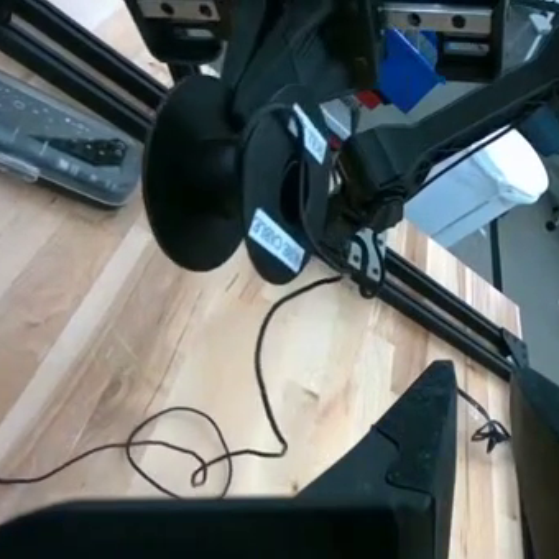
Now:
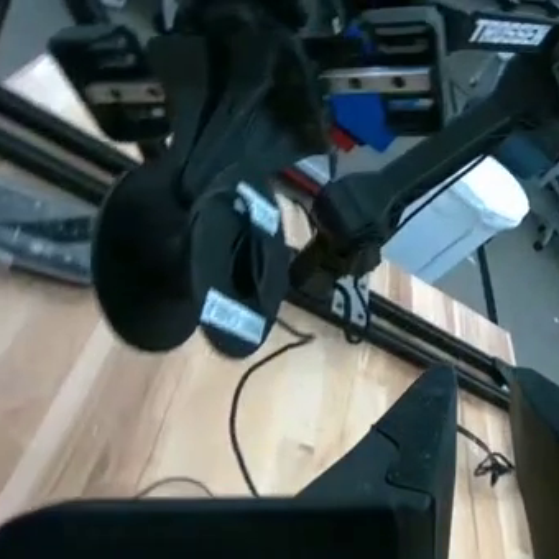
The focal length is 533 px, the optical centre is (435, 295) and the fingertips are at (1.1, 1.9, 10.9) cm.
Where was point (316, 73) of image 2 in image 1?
[375, 4]
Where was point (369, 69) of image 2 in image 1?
[429, 6]
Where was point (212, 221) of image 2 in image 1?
[266, 140]
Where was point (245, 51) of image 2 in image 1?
out of view
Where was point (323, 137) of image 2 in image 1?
[371, 75]
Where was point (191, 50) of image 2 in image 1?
out of view
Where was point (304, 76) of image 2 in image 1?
[364, 6]
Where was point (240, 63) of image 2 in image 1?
out of view
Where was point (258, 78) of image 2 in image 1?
[318, 2]
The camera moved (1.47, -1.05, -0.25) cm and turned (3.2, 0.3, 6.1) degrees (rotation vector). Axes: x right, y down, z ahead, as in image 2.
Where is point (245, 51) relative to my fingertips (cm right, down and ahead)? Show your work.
Match in image 1: out of view, so can't triangulate
Depth ≈ 21.3 cm
Right of the camera = (x − centre x) × depth ÷ focal length = (245 − 435) × 21.3 ÷ 533 = -7.6 cm
Down from the camera = (y − centre y) × depth ÷ focal length = (51 − 295) × 21.3 ÷ 533 = -9.8 cm
From the fingertips = (right, down, depth) − fingertips = (-7.6, -9.8, 21.3) − (1.1, 1.9, 10.9) = (-8.7, -11.7, 10.4) cm
Between the fingers? no
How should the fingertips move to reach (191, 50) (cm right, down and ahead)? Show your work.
Match in image 1: out of view, so can't triangulate
Depth ≈ 21.4 cm
Right of the camera ≈ -9.9 cm
Down from the camera ≈ -10.0 cm
From the fingertips = (right, down, depth) − fingertips = (-9.9, -10.0, 21.4) − (1.1, 1.9, 10.9) = (-11.0, -11.9, 10.5) cm
Between the fingers? no
